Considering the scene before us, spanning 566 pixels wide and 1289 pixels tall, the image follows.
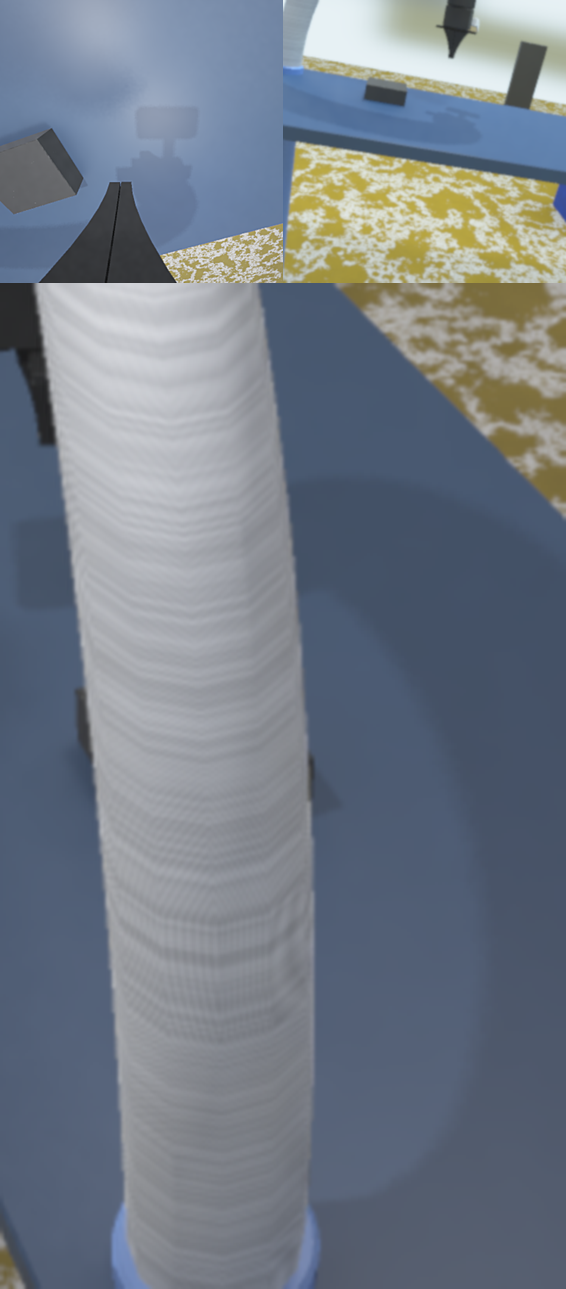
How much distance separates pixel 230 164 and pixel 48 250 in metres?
0.417

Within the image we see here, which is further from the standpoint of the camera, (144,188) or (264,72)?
(144,188)

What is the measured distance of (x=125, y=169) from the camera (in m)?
0.253

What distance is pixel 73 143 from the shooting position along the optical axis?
22.5 cm

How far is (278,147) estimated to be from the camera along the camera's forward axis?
0.842 ft

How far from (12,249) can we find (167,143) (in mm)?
400

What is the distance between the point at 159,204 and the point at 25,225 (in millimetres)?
266

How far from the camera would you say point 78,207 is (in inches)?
11.08

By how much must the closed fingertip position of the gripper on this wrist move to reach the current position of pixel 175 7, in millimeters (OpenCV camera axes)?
(50, -178, 66)

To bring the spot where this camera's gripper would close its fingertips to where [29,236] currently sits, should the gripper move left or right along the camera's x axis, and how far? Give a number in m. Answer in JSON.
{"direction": "left", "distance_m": 0.218}

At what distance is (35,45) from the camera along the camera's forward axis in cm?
17.0

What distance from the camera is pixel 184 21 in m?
0.172

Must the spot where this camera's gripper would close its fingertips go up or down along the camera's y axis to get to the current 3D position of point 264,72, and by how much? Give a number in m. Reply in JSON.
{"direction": "up", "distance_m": 0.123}

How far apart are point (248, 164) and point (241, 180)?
0.124ft

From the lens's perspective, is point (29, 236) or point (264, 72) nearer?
point (264, 72)

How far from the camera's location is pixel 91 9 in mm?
161

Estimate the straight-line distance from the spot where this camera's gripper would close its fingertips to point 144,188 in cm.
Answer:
18.3

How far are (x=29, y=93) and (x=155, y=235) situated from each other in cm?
35.1

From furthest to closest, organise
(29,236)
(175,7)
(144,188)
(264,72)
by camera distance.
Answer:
(29,236) → (144,188) → (264,72) → (175,7)

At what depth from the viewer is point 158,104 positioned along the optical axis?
210 millimetres

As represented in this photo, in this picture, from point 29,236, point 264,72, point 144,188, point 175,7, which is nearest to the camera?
point 175,7

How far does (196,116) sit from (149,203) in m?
0.184

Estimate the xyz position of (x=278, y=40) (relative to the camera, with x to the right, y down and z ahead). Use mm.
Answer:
(169, -124, 187)

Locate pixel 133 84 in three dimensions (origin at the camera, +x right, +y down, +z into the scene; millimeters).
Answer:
(-11, -74, 196)

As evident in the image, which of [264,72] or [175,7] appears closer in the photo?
[175,7]

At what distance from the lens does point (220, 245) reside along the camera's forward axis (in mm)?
1640

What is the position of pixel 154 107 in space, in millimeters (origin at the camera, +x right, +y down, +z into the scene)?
(18, -47, 211)
